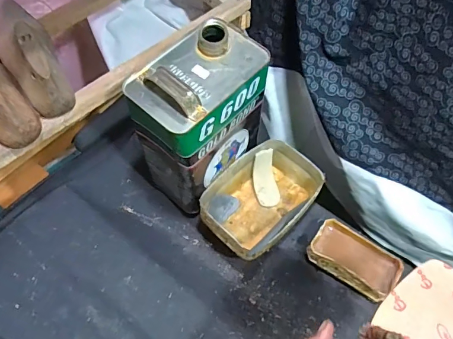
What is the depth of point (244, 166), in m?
0.587
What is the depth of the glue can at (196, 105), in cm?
57.7
